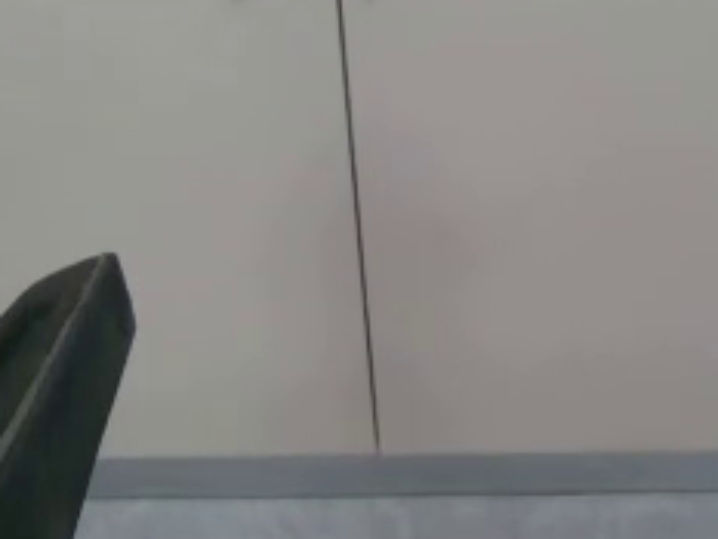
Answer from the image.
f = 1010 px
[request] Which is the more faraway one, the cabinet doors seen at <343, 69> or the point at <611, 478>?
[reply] the point at <611, 478>
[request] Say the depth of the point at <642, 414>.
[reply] 876 mm
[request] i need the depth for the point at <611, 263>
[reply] 774 mm
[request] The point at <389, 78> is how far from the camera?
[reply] 690 mm
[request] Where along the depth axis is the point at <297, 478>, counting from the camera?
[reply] 998 mm
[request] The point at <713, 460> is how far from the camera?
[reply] 965 mm
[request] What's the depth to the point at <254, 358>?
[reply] 845 mm
